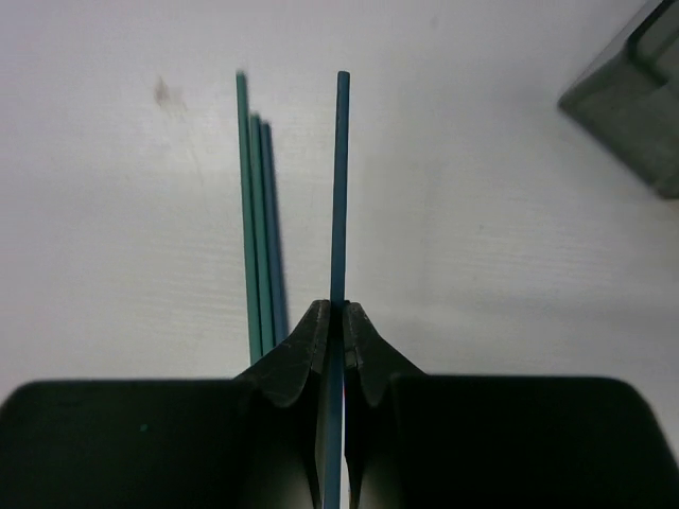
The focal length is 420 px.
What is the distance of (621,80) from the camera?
15.2cm

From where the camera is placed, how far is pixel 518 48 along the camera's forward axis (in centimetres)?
20.1

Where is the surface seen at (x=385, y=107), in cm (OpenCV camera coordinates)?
(2.5, -7.2, 20.8)

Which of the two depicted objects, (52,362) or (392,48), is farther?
(52,362)

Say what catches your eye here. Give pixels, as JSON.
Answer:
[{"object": "slim teal utensil handle", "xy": [341, 181]}]

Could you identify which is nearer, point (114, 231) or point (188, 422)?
point (188, 422)

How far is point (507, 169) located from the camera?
20.4 centimetres

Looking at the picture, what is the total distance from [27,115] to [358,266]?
19.5cm

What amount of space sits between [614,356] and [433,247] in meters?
0.104

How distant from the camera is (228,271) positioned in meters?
0.217

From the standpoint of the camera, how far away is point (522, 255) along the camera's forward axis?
0.675 ft

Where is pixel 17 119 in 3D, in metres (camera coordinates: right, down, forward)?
(-0.171, -0.072, 0.222)

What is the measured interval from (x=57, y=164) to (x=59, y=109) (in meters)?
0.029

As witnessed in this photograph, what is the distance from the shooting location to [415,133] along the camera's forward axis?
20.7 centimetres

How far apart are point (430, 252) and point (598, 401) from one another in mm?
179

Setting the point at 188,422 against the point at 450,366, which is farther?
the point at 450,366

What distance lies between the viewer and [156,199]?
0.218 meters

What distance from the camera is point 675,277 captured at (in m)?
0.200
